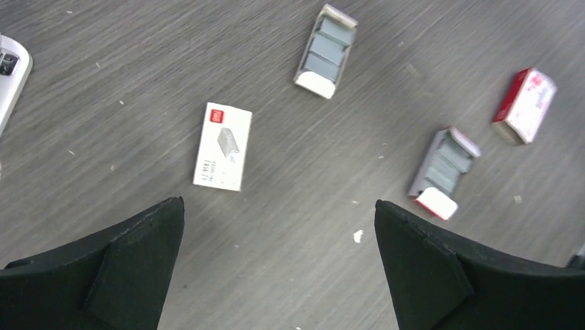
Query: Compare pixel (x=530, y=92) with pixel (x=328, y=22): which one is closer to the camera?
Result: Pixel (x=328, y=22)
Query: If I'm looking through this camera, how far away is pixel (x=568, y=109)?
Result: 359 millimetres
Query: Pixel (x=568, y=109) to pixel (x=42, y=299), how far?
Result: 469 millimetres
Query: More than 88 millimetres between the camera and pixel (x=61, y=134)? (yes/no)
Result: Yes
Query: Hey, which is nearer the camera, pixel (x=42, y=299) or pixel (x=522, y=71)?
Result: Pixel (x=42, y=299)
